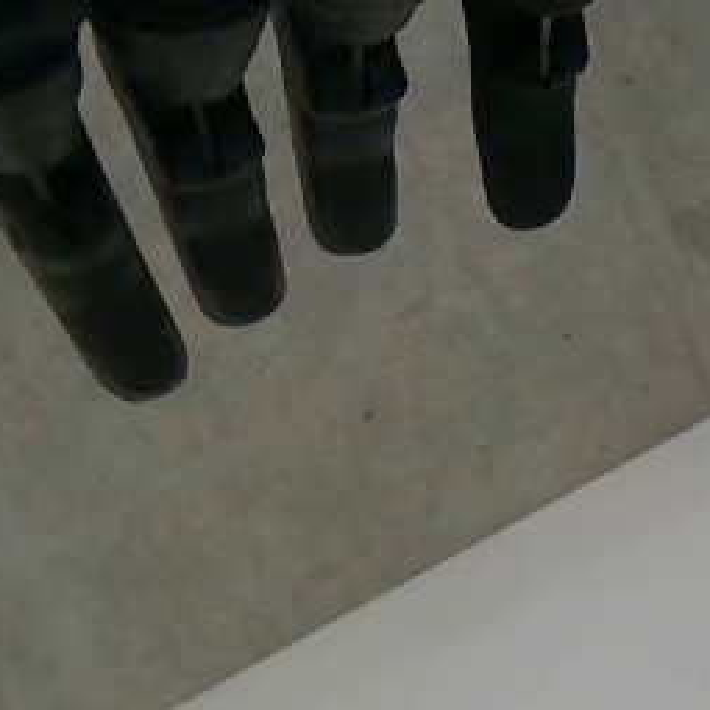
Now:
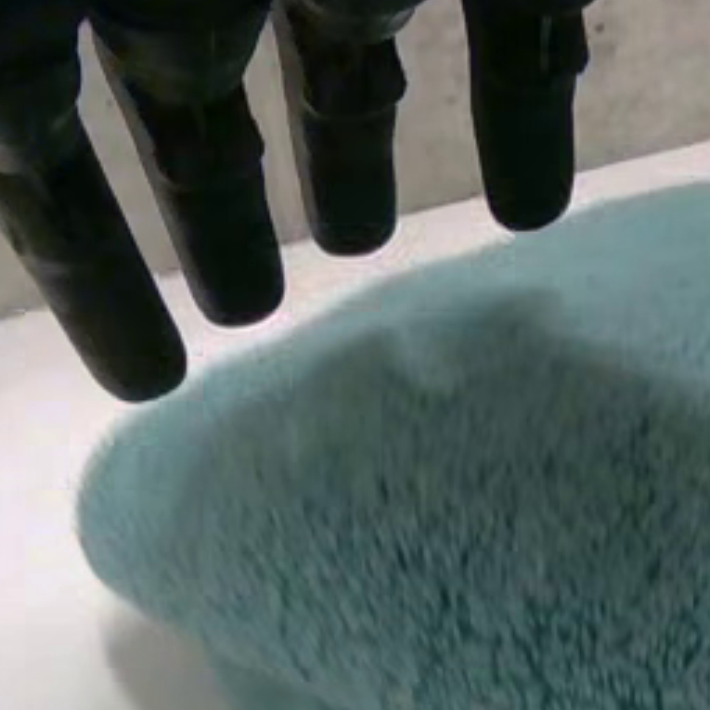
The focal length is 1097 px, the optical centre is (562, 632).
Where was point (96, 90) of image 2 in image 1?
[553, 323]
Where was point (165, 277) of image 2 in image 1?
[625, 462]
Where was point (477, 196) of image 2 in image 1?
out of view
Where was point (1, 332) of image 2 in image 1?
[508, 538]
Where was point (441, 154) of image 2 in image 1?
out of view
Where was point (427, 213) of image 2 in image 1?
out of view
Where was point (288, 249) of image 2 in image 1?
out of view
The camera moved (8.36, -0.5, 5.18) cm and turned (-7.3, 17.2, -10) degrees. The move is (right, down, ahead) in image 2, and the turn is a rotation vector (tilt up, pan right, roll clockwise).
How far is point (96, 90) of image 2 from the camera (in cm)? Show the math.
Match in image 1: (553, 323)
Lens distortion: too large to triangulate
Depth ~ 56.3 cm
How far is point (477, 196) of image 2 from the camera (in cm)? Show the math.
Match in image 1: out of view, so can't triangulate
Depth ~ 67.4 cm
